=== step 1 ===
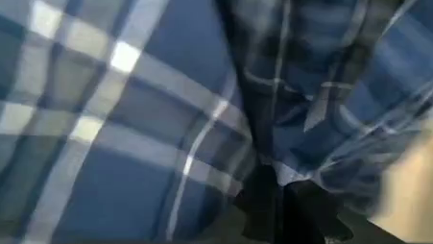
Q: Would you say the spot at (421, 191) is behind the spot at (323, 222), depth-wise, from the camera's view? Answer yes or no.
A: Yes
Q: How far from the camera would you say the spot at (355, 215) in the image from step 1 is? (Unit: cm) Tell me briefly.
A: 6.5 centimetres, roughly.
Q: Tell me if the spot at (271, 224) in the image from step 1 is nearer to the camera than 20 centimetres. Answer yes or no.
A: Yes
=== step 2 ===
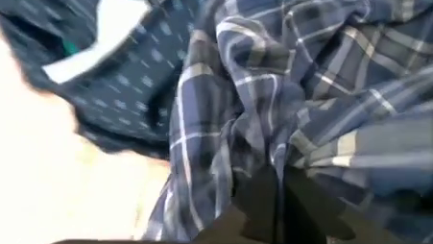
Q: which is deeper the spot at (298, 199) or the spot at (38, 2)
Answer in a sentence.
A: The spot at (38, 2) is deeper.
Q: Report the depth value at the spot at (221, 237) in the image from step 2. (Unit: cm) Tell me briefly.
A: Estimated at 5.9 centimetres.
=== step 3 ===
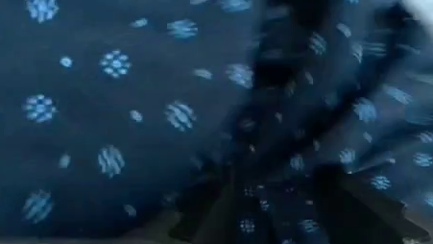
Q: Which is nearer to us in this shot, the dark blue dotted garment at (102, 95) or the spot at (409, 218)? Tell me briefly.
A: Looks like the spot at (409, 218).
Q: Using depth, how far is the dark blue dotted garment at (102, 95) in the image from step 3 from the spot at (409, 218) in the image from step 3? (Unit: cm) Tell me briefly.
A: About 8.6 centimetres, straight-line.
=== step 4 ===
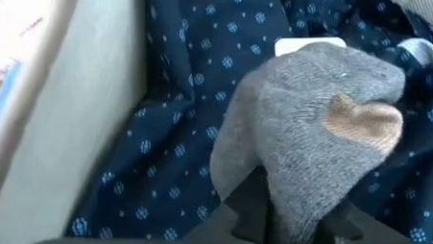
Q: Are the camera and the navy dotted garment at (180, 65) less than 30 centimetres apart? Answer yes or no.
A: Yes
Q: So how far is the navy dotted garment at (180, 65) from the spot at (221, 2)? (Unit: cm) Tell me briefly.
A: 4.0 centimetres
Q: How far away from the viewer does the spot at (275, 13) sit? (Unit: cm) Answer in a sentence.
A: That's 15.8 centimetres.
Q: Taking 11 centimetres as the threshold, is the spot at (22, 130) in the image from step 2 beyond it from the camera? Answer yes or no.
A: Yes
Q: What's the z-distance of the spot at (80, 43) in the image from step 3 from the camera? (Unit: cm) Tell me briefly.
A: About 9.5 centimetres.
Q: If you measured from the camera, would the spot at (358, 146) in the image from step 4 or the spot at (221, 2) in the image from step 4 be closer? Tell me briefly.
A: Closer: the spot at (358, 146) in the image from step 4
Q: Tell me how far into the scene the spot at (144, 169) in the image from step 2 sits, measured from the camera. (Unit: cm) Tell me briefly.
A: Close to 24.5 centimetres.
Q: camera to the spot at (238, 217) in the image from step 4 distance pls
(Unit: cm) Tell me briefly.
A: 6.7 centimetres from the camera.
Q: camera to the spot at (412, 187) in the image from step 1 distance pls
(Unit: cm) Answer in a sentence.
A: It's 23.9 centimetres away.
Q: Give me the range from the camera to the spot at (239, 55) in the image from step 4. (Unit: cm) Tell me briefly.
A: About 14.7 centimetres.
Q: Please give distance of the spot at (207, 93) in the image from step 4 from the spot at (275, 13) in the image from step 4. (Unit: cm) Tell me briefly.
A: Roughly 5.6 centimetres.
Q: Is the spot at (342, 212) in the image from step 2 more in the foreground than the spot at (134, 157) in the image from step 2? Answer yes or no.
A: Yes
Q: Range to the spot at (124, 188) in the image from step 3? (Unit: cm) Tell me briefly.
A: Somewhere near 9.1 centimetres.
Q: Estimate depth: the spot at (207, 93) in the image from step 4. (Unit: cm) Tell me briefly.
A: 14.6 centimetres from the camera.
